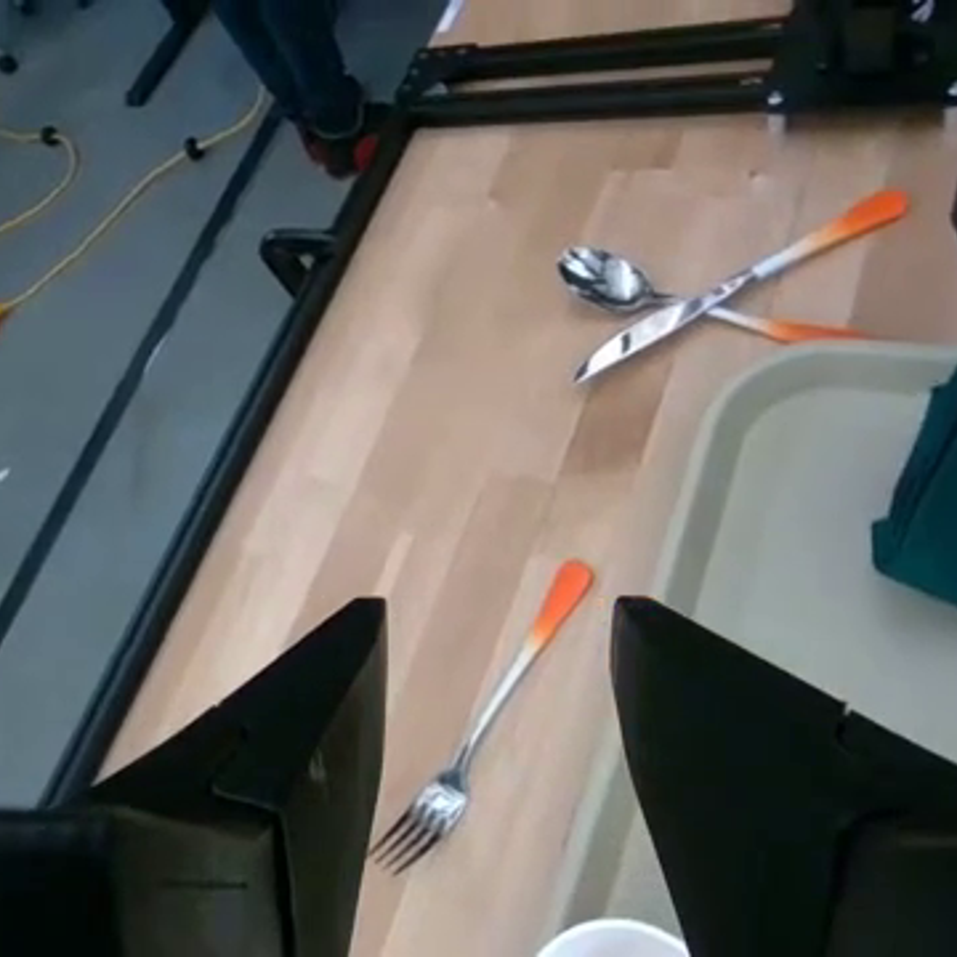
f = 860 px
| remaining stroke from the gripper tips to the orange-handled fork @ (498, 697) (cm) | 32.7 |
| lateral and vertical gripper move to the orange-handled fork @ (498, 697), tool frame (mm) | 49 to the right, 227 down |
